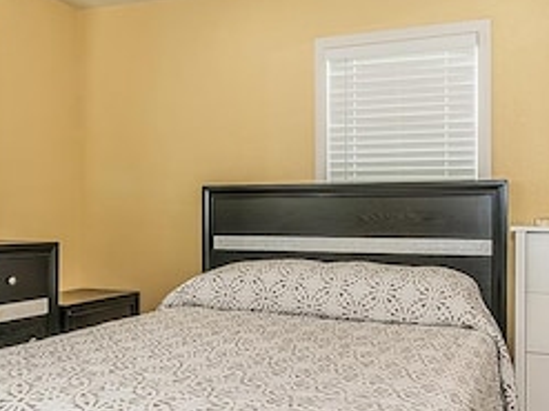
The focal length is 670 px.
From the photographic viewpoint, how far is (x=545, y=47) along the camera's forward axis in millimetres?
3253

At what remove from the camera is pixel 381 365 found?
1.98 m

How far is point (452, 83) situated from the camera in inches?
135

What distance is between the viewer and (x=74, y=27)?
4281mm

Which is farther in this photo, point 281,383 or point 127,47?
point 127,47

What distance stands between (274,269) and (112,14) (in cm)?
211

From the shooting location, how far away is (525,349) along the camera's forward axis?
113 inches

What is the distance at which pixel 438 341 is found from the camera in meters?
2.39

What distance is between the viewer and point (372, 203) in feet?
11.1

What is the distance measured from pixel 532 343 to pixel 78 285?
8.94 feet

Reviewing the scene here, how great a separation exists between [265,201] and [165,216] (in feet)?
2.51

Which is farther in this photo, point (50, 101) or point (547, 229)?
point (50, 101)

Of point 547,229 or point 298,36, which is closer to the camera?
point 547,229

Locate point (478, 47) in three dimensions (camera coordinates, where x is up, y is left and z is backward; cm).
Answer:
(77, -100, -336)

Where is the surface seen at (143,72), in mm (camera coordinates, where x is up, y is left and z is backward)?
(809, 804, -4133)

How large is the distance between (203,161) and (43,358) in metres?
2.13

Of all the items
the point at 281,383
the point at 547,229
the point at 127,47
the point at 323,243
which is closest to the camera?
the point at 281,383

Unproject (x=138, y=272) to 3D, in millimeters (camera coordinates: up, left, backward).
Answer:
(-415, 838, -4113)

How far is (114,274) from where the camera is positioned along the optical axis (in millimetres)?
4180

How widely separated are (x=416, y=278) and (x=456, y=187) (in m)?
0.58

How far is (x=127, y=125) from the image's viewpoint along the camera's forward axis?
416 cm

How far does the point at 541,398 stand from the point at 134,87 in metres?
2.85

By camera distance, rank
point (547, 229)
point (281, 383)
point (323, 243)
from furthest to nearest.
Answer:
point (323, 243), point (547, 229), point (281, 383)
